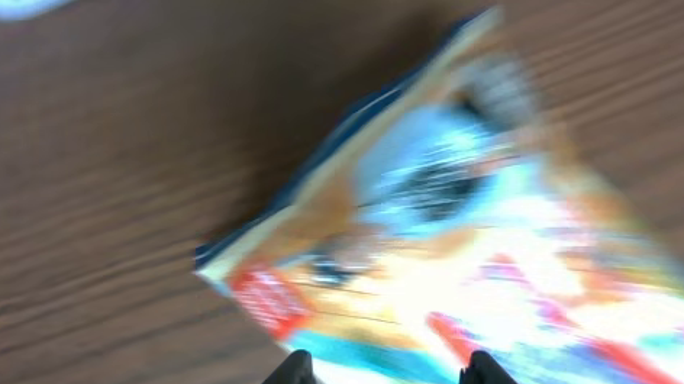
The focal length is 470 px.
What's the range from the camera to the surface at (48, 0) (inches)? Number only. 7.6
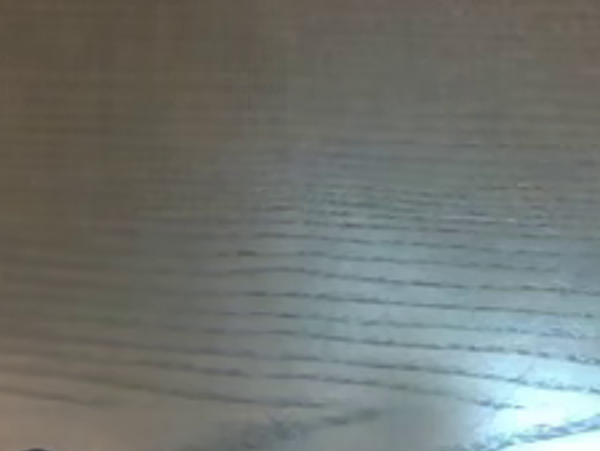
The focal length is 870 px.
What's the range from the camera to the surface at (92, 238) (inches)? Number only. 11.7
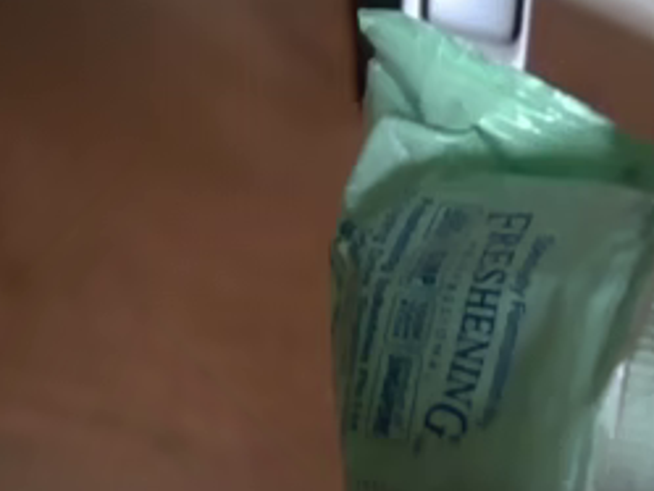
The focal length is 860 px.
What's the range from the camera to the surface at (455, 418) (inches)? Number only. 2.7
